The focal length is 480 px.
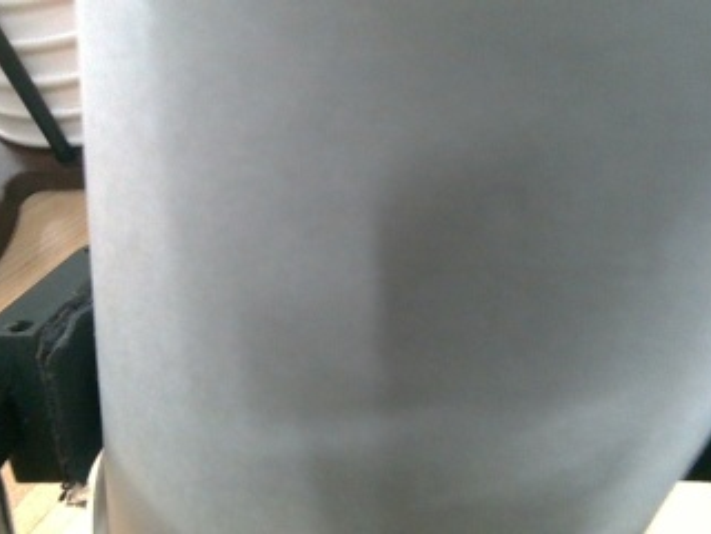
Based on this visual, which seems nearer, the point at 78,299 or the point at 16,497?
the point at 78,299

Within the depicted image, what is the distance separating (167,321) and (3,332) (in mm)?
28

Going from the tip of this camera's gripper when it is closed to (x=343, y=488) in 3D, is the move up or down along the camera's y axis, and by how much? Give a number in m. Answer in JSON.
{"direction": "down", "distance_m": 0.031}

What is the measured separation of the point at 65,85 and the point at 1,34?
2.4 centimetres

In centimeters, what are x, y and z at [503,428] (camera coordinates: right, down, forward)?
(1.7, 1.8, 5.6)

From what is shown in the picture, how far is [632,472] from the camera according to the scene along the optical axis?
6.5 cm

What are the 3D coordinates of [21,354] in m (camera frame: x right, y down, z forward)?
(-0.046, 0.012, 0.062)

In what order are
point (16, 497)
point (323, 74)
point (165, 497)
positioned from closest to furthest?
point (323, 74) < point (165, 497) < point (16, 497)

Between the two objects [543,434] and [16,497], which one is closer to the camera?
[543,434]

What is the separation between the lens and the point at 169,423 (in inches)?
2.34

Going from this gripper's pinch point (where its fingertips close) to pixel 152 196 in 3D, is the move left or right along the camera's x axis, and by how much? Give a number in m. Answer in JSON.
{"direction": "left", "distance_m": 0.018}

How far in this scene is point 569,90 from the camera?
0.043 m

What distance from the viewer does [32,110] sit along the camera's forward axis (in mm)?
162

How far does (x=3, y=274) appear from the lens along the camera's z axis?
0.537 feet

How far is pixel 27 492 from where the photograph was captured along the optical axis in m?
0.117

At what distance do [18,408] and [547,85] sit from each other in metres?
0.077

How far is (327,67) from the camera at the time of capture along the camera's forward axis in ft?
0.138

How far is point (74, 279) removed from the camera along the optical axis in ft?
0.240

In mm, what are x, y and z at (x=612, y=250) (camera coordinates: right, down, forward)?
(25, -2, 49)

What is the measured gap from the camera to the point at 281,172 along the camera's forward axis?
1.78 inches

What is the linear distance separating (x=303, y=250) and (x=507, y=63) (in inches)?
0.96

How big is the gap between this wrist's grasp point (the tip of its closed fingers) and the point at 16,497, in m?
0.105

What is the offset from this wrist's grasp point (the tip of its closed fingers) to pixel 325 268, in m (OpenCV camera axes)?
(0.001, 0.005, -0.060)

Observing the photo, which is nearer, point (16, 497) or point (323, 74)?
point (323, 74)

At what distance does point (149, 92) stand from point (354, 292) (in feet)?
0.094

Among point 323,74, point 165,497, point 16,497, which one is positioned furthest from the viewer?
point 16,497
